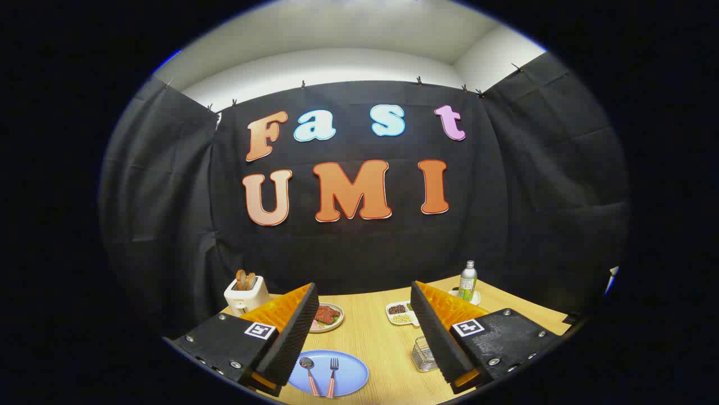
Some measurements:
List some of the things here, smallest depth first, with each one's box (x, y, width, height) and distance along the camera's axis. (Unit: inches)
1. white toaster: [224, 276, 47, 41]; 15.5 in
2. green white bottle: [458, 260, 19, 42]; 19.9 in
3. round plate of food: [310, 302, 34, 31]; 20.6 in
4. orange letter: [242, 170, 50, 56]; 32.5 in
5. orange letter: [246, 111, 42, 51]; 33.3 in
6. blue letter: [294, 110, 42, 32]; 33.3 in
7. orange letter: [313, 160, 79, 62]; 33.4 in
8. orange letter: [418, 160, 31, 54]; 34.1 in
9. blue letter: [370, 105, 36, 31]; 34.2 in

